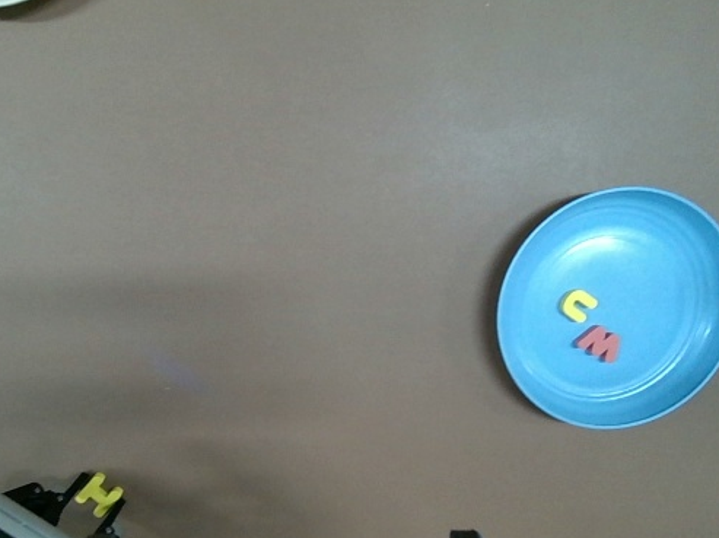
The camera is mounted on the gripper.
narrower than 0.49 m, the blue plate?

yes

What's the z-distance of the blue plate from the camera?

0.475 m

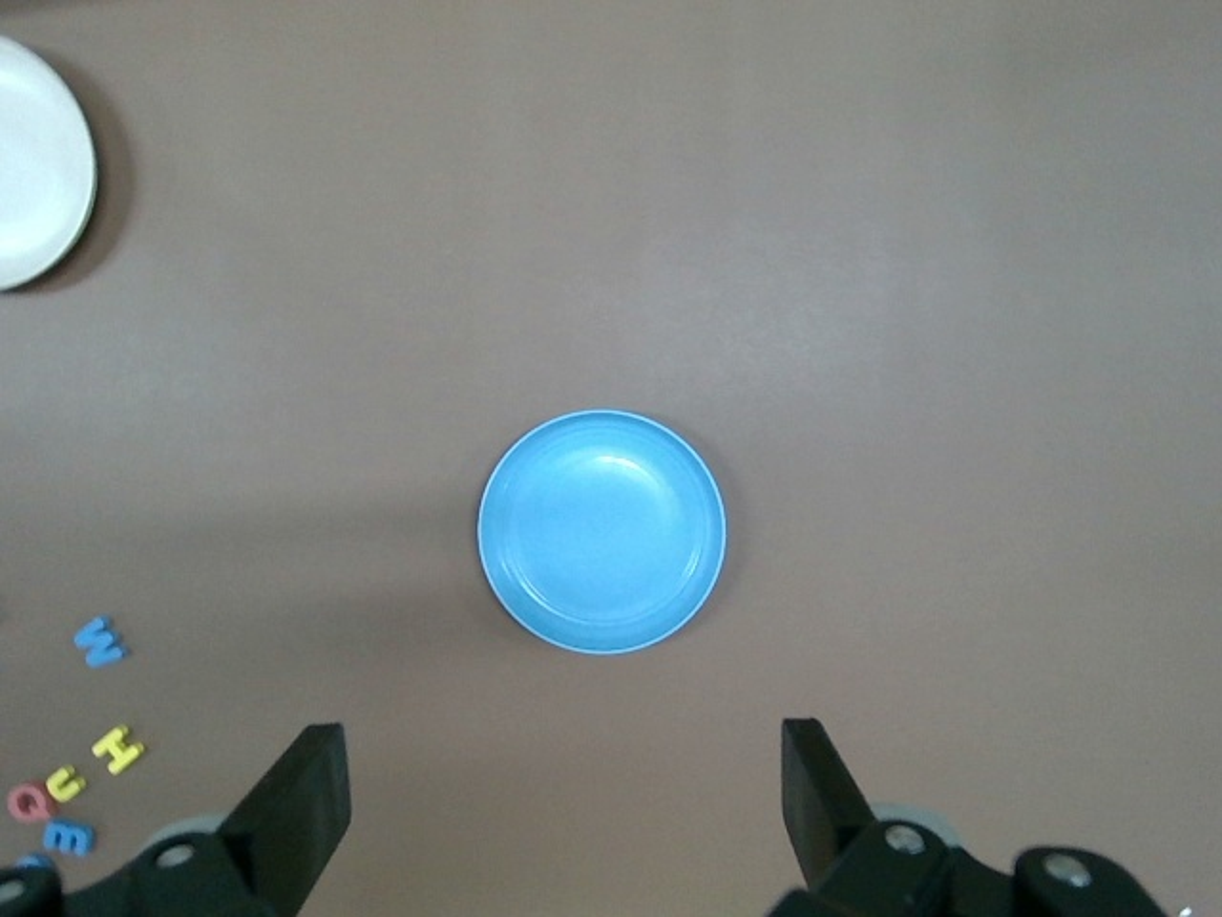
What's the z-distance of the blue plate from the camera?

0.605 m

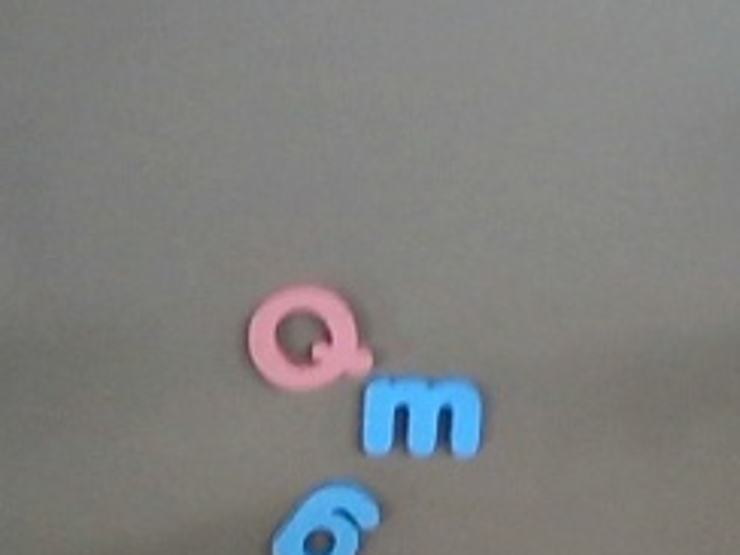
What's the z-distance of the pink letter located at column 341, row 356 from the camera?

0.360 m

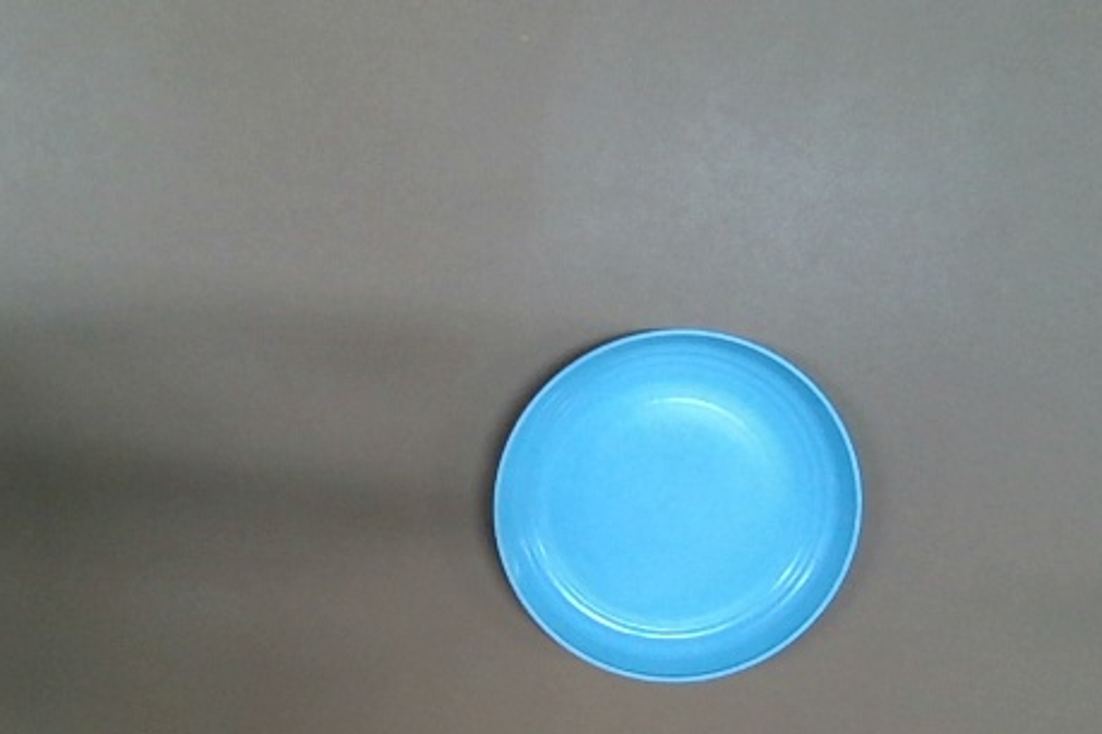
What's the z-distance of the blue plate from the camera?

0.517 m

